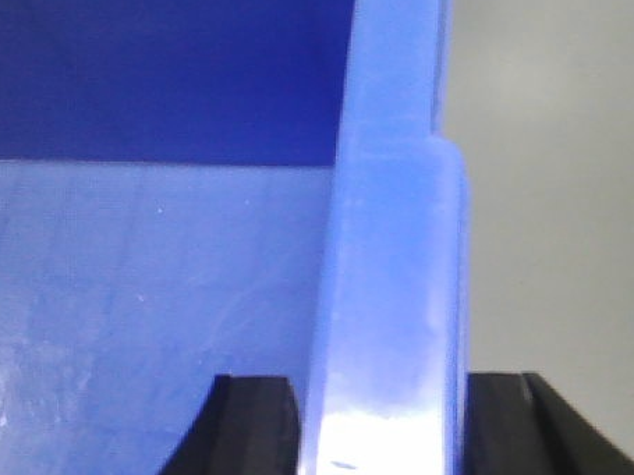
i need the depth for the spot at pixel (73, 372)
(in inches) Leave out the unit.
11.4

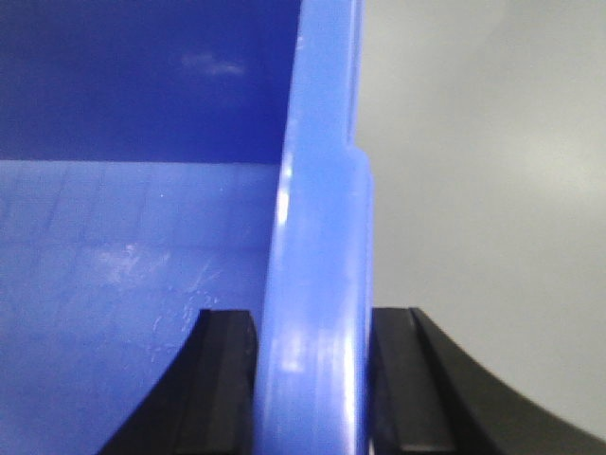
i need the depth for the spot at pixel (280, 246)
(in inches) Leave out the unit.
4.1

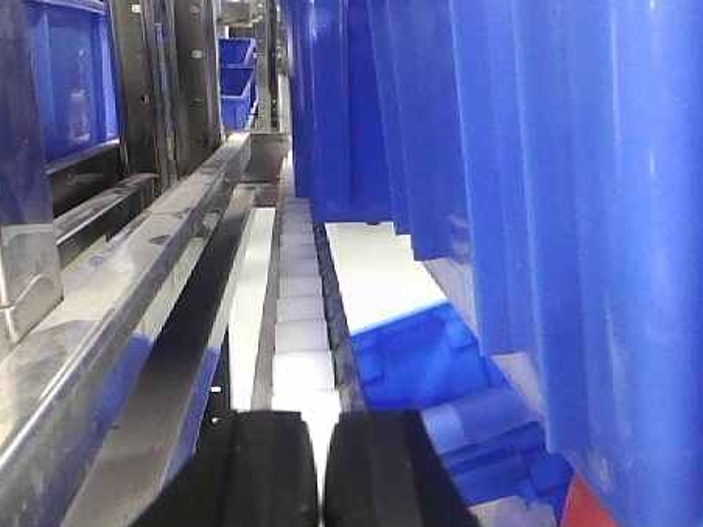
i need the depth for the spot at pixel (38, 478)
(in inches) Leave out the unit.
9.2

